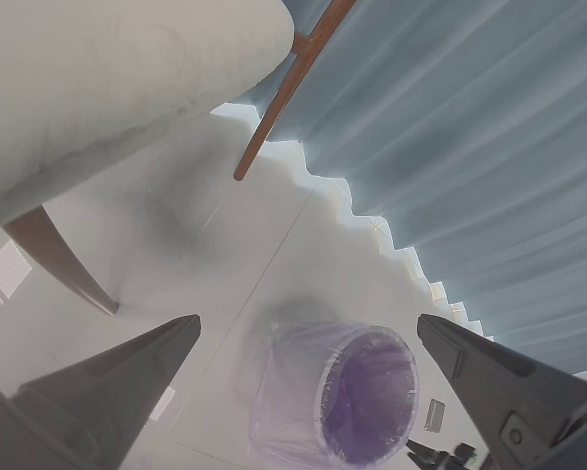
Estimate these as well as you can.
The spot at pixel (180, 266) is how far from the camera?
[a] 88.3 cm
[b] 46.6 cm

b

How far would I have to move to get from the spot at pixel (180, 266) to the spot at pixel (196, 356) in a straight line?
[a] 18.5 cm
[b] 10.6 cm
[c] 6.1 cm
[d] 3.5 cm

a

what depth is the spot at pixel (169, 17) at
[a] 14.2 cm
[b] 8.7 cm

b

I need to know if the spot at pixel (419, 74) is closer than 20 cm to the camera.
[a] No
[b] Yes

a

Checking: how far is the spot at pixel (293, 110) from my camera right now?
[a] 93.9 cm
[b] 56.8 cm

b

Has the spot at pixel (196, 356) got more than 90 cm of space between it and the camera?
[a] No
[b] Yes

a

